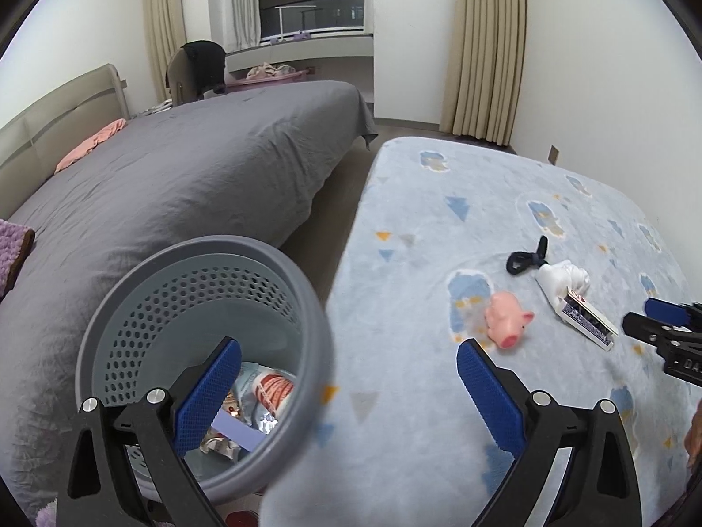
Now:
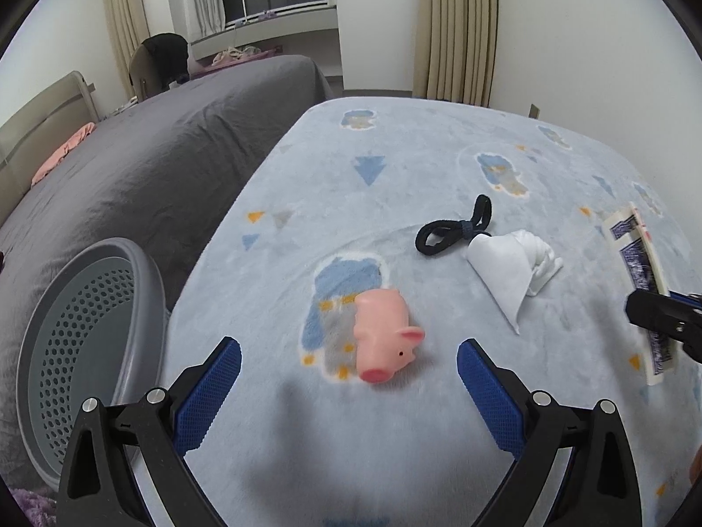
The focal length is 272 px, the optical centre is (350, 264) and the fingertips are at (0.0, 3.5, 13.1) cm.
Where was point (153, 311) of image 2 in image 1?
[318, 304]
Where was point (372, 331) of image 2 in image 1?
[508, 314]
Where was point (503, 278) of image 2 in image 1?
[558, 292]
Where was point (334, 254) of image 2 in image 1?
[455, 270]
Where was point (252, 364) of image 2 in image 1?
[419, 344]
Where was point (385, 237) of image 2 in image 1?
[484, 260]
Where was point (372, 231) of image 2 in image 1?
[475, 255]
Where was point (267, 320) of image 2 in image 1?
[421, 313]
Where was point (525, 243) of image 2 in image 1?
[570, 270]
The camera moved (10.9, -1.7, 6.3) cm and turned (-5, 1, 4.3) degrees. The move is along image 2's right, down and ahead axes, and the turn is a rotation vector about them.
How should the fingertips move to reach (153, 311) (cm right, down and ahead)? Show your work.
Same point in image 1: (318, 304)
Lens distortion: too large to triangulate
Estimated depth ≈ 14.9 cm
Right of the camera ≈ -13.6 cm
Down from the camera ≈ 3.2 cm
Offset = (right, down, depth) − fingertips = (-13.6, 3.2, 14.9) − (0.0, 3.5, 13.1) = (-13.6, -0.3, 1.8) cm
If I closed now, would that point be between the fingertips? no
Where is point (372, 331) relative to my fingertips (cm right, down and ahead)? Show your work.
Same point in image 1: (508, 314)
Lens distortion: too large to triangulate
Estimated depth ≈ 12.0 cm
Right of the camera = (x − centre x) × depth ÷ focal length = (372 − 350) × 12.0 ÷ 272 = 1.0 cm
Down from the camera = (y − centre y) × depth ÷ focal length = (331 − 264) × 12.0 ÷ 272 = 3.0 cm
Offset = (right, down, depth) − fingertips = (1.0, 3.0, 12.0) − (0.0, 3.5, 13.1) = (1.0, -0.5, -1.1) cm
If I closed now, would that point be between the fingertips? yes
